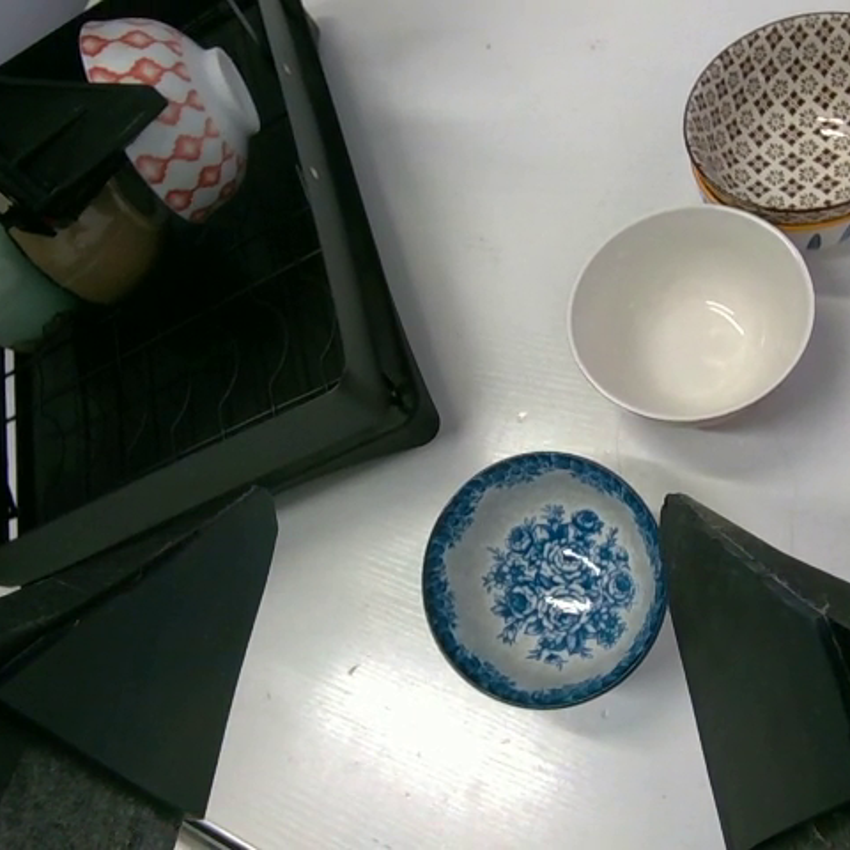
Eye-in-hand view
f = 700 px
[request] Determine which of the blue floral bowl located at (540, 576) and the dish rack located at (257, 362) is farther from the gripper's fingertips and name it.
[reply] the dish rack
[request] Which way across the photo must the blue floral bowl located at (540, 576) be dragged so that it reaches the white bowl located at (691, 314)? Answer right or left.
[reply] right
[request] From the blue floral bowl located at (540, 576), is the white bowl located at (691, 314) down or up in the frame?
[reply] up
